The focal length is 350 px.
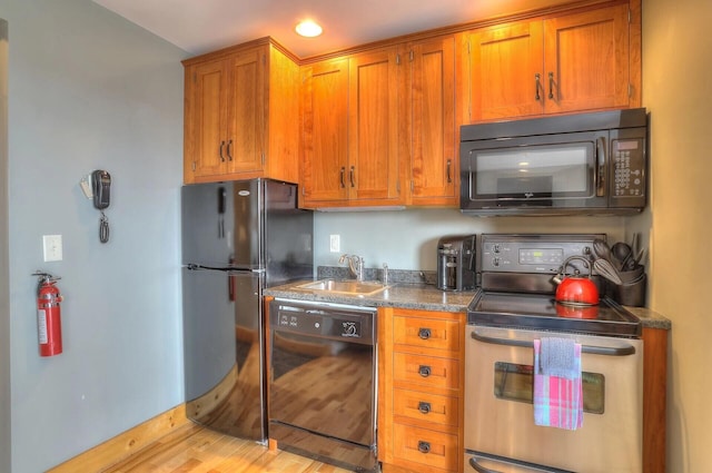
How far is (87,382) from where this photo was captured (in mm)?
1822

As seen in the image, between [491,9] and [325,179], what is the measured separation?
4.27 feet

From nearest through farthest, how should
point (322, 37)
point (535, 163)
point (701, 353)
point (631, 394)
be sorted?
point (701, 353) → point (631, 394) → point (535, 163) → point (322, 37)

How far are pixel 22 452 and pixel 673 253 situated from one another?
9.40 ft

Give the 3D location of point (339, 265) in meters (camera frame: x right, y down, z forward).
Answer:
(-0.12, 0.21, 2.57)

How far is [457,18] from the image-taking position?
6.26ft

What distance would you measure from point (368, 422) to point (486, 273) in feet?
3.39

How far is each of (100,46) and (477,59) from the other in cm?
203

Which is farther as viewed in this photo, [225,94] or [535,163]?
[225,94]

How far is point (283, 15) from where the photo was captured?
6.23ft

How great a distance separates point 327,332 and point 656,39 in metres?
2.00

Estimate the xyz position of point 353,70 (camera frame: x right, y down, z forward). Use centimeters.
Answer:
(-2, -104, 221)

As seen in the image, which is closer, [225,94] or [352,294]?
[352,294]

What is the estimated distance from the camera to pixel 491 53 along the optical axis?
6.17ft

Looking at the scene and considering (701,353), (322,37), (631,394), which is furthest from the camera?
(322,37)

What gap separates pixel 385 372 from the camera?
1756mm

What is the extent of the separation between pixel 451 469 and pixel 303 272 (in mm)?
1429

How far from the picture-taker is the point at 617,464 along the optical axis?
135cm

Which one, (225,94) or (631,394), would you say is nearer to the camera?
(631,394)

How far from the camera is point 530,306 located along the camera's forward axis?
1664 mm

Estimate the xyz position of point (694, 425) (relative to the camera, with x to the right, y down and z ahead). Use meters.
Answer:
(1.12, 0.62, 1.16)

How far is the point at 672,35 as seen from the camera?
1.35 meters

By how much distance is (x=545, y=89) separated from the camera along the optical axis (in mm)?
1785
